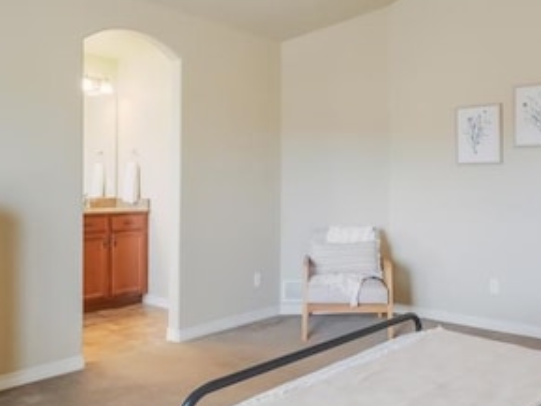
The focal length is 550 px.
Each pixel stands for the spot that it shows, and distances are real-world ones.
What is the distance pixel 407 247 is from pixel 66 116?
3.04 metres

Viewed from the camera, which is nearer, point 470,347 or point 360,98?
point 470,347

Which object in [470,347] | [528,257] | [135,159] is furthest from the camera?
[135,159]

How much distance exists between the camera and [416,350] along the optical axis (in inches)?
82.8

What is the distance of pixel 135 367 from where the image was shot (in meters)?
3.87

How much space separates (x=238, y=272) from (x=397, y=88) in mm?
2209

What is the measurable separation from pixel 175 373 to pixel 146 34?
2393 millimetres

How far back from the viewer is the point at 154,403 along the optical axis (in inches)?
128

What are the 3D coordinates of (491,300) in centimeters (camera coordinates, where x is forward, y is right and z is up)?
(446, 184, -80)

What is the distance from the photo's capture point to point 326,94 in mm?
5185

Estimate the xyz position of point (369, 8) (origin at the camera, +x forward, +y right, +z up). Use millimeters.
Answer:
(4955, 932, 1808)

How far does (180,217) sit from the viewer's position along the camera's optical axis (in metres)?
4.45

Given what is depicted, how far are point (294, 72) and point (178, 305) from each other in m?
2.39

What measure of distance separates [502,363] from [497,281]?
268 cm

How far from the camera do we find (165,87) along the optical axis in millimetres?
5528

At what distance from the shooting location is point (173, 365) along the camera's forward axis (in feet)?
12.8

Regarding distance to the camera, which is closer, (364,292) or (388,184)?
(364,292)

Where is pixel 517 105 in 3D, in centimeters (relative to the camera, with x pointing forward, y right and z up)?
(421, 199, 78)

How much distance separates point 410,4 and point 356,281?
2.54 m

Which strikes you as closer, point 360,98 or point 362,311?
point 362,311

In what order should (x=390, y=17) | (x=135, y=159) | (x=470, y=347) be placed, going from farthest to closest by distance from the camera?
1. (x=135, y=159)
2. (x=390, y=17)
3. (x=470, y=347)

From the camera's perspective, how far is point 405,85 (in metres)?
4.94

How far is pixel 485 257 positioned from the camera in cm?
447
